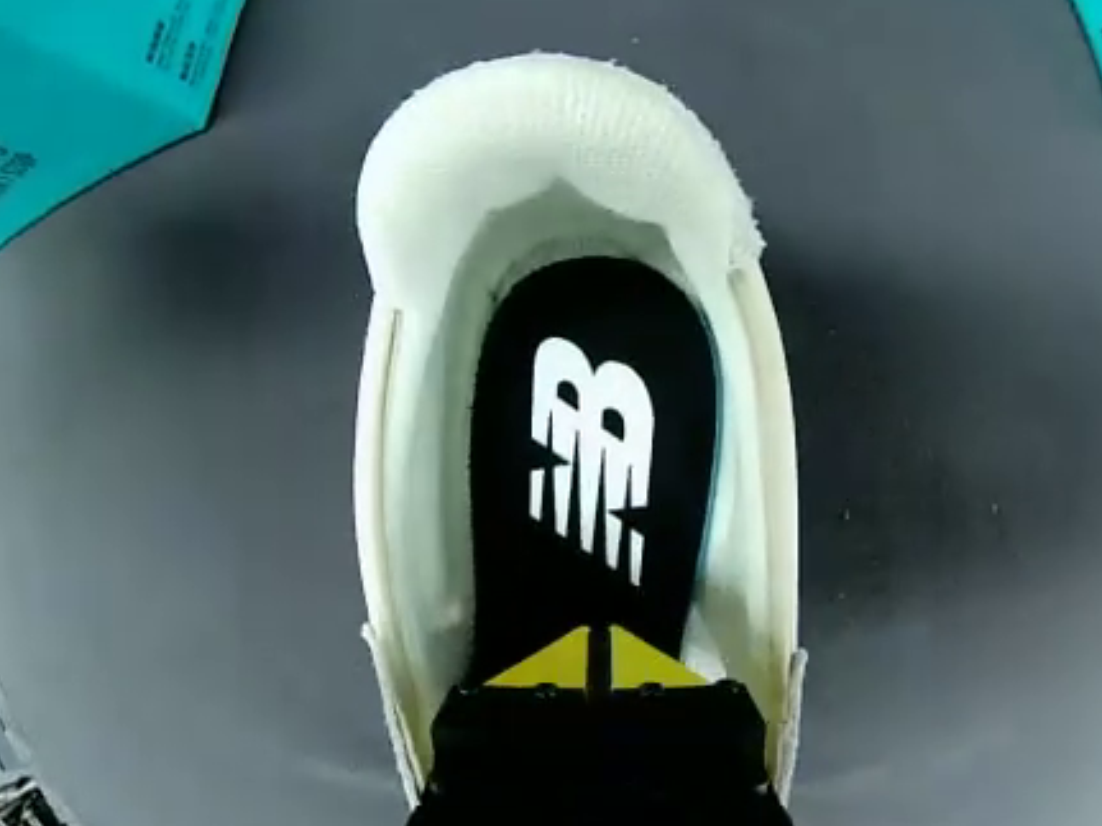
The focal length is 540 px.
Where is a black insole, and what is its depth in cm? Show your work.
Pixel: (594, 405)
Opposite edges: (471, 469), (711, 472)
Size in pixels = sqrt((711 - 471)**2 + (472 - 469)**2) = 240 px
Physical size ~ 5.8 cm
Distance = focal length * physical size / size in pixels = 540 * 5.8 / 240 = 13.1 cm
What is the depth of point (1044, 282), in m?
0.150
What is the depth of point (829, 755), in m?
0.180
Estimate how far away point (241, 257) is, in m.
0.162
